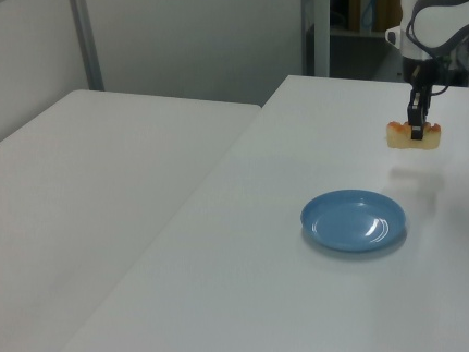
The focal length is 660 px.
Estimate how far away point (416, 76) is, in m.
1.270
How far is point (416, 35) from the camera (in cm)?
111.2
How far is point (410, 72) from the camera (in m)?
1.271
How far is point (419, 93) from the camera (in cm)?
128.8
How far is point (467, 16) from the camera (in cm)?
104.6
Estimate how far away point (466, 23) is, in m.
1.053
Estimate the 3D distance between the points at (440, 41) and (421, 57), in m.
0.147
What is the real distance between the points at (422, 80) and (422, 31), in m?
0.184
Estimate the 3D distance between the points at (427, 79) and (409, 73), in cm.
3.5
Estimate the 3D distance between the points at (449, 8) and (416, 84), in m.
0.231
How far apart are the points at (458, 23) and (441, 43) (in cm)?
4.3
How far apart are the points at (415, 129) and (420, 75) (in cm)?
12.3
